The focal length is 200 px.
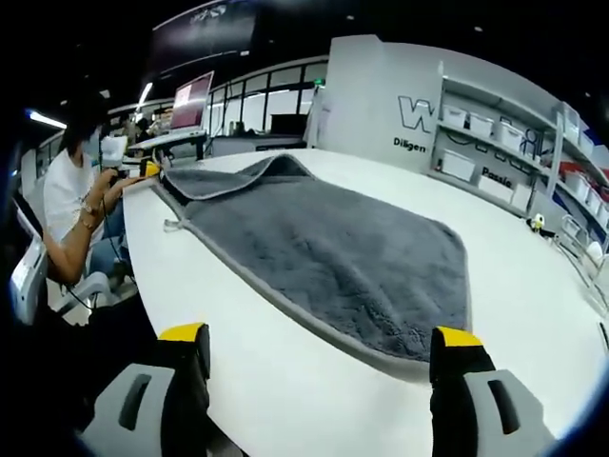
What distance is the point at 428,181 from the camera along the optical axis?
2.681 feet

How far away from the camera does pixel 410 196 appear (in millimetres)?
501

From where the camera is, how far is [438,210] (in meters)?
0.43

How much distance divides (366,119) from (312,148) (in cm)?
89.6

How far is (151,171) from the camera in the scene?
0.39m

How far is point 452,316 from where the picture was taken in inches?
5.85

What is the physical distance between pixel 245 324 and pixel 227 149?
9.727ft

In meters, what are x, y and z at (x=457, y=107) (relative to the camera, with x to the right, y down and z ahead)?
(1.871, -1.691, 1.699)

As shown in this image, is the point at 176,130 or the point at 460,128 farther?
the point at 460,128

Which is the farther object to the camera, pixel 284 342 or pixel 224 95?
pixel 224 95

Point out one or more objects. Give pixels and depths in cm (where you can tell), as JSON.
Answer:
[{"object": "person", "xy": [71, 219]}, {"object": "grey towel", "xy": [333, 248], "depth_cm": 23.3}]

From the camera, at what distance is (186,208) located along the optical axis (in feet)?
0.94

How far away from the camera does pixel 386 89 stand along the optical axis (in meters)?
2.11

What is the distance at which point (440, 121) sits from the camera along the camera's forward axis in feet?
5.14

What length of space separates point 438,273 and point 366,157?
2798 mm

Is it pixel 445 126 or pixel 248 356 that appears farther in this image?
pixel 445 126

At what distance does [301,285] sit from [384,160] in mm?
2827

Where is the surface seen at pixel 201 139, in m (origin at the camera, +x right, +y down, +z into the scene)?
(-0.438, -0.378, 0.626)
